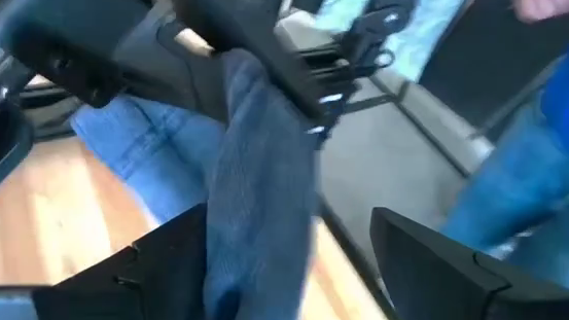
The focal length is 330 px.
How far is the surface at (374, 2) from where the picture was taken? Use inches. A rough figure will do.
21 inches
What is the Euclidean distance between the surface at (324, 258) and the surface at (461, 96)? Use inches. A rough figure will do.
87 inches
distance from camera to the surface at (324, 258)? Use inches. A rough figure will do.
15 inches
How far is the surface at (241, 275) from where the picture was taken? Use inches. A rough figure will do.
4 inches
